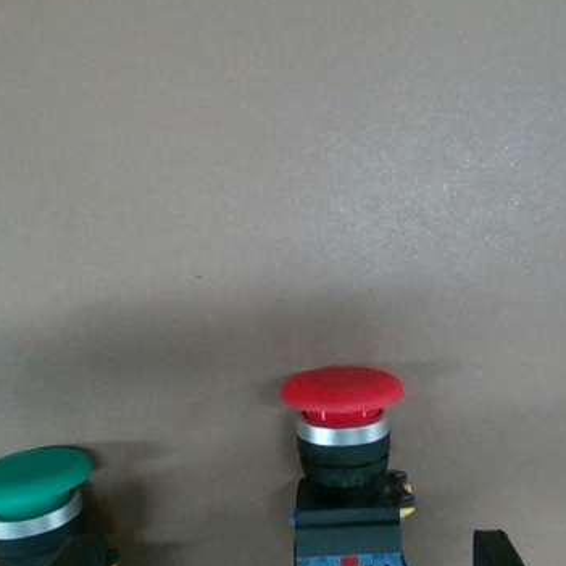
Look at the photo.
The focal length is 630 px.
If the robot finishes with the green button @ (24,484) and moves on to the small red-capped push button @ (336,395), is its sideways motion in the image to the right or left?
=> right
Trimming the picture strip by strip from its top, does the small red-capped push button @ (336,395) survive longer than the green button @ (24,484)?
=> no
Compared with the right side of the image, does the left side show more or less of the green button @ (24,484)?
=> more
